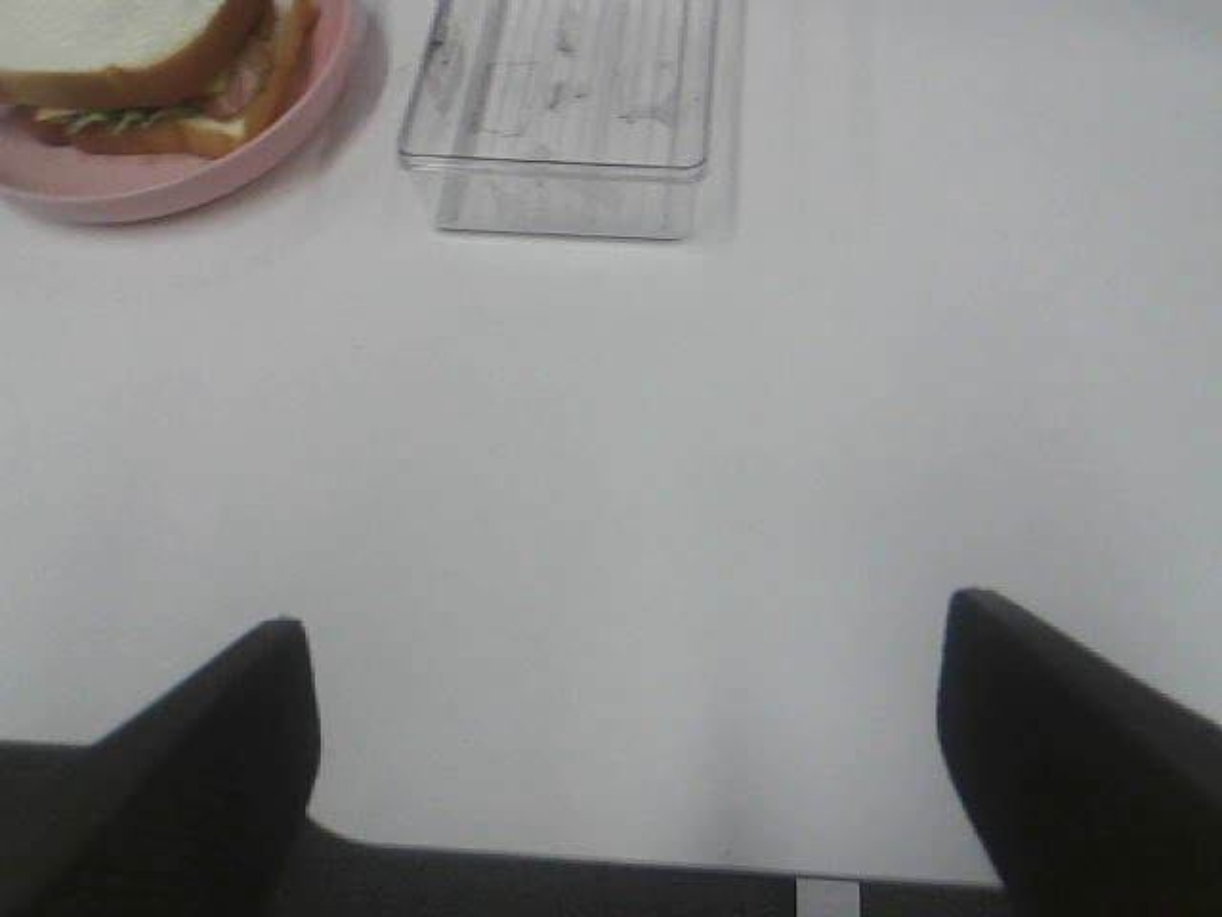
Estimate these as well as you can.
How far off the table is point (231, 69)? 1.4 inches
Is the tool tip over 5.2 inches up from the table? yep
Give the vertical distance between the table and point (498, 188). 1.1 inches
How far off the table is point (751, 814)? 0.0 inches
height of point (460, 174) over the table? 1.5 inches
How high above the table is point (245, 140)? 0.8 inches
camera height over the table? 13.4 inches
